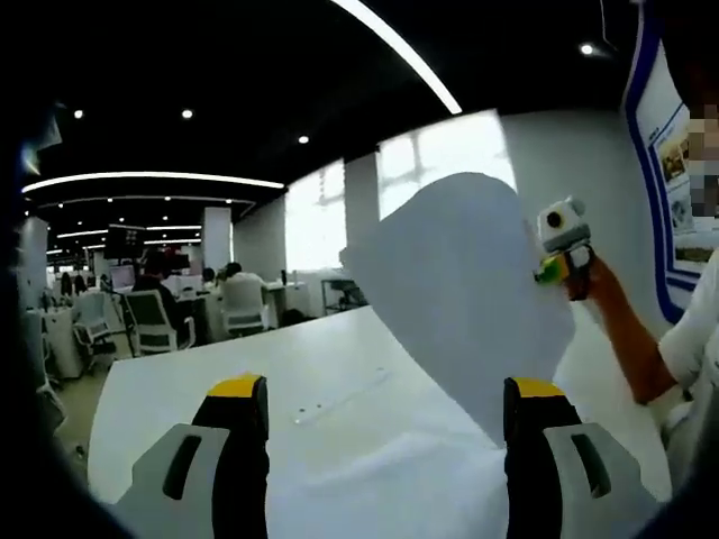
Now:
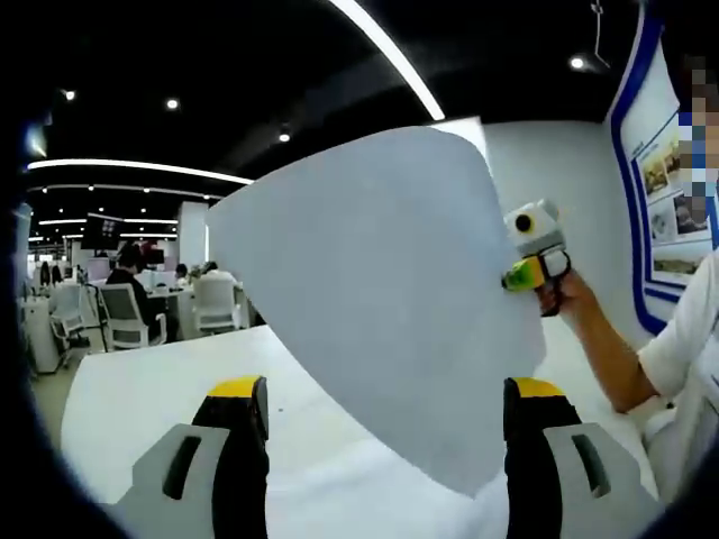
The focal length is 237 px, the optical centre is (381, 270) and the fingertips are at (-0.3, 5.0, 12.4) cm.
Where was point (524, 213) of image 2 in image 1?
[554, 211]
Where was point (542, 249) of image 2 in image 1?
[570, 242]
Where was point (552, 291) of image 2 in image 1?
[579, 278]
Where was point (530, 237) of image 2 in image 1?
[560, 231]
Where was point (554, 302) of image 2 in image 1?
[581, 288]
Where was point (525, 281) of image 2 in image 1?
[553, 275]
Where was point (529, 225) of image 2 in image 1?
[559, 221]
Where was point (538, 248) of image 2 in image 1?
[567, 240]
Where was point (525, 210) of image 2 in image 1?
[554, 208]
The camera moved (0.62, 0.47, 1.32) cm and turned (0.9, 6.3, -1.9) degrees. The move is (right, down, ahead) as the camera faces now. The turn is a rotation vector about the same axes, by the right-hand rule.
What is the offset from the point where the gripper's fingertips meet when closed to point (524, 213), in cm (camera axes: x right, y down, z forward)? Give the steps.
In image 1: (554, 211)
Lens distortion: too large to triangulate
Estimated depth ~ 26.4 cm
Right of the camera ~ 18.6 cm
Down from the camera ~ -7.4 cm
Offset = (right, down, depth) - fingertips = (18.6, -7.4, 26.4) - (-0.3, 5.0, 12.4) = (18.9, -12.4, 14.0) cm
Is that point where the fingertips would close? no
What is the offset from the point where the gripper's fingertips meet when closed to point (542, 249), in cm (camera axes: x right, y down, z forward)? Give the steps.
In image 1: (570, 242)
Lens distortion: too large to triangulate
Estimated depth ~ 26.0 cm
Right of the camera ~ 21.1 cm
Down from the camera ~ -2.7 cm
Offset = (right, down, depth) - fingertips = (21.1, -2.7, 26.0) - (-0.3, 5.0, 12.4) = (21.4, -7.7, 13.6) cm
Is that point where the fingertips would close? no
